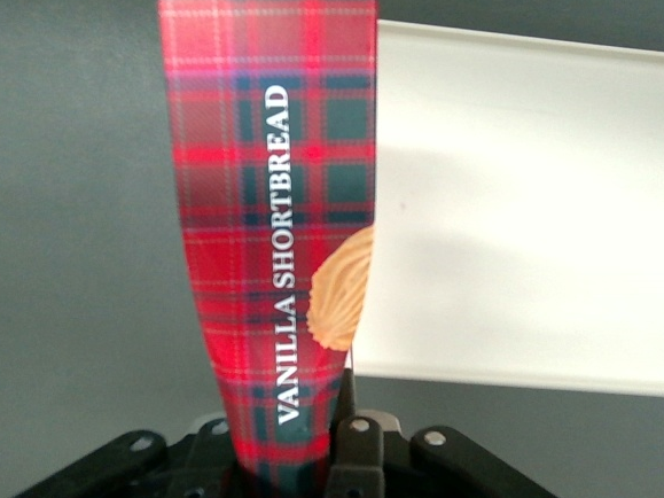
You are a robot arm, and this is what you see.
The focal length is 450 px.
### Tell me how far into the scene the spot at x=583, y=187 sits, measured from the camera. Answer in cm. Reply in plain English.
The camera sees the spot at x=583, y=187 at a depth of 34.6 centimetres.

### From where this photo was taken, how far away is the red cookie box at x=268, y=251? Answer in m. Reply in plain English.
The estimated depth of the red cookie box at x=268, y=251 from the camera is 0.086 metres.

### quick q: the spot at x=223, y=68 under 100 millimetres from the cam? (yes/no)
Yes.

